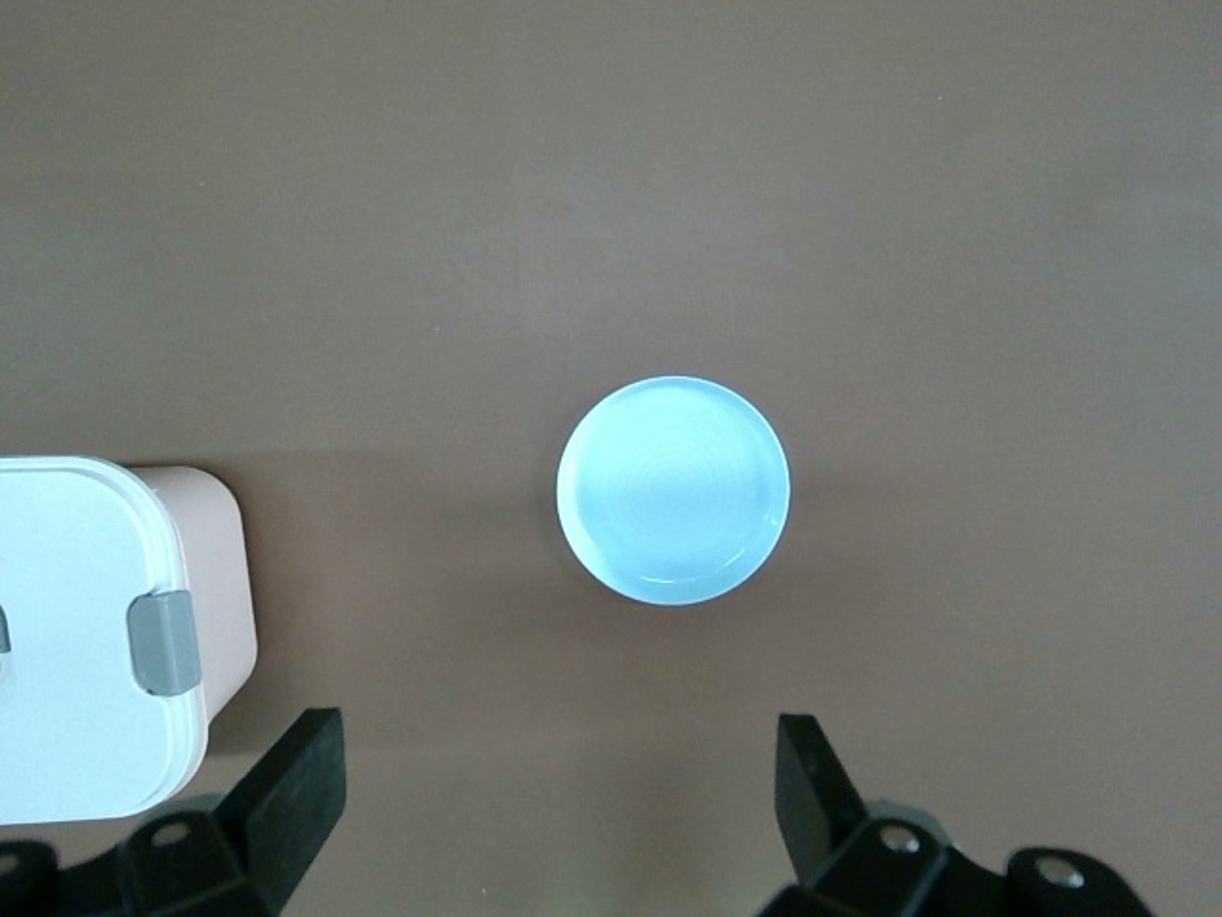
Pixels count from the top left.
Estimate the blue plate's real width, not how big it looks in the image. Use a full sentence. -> The breadth of the blue plate is about 187 millimetres.
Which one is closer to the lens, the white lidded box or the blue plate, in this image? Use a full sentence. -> Weighing the white lidded box against the blue plate for camera distance, the nearer is the white lidded box.
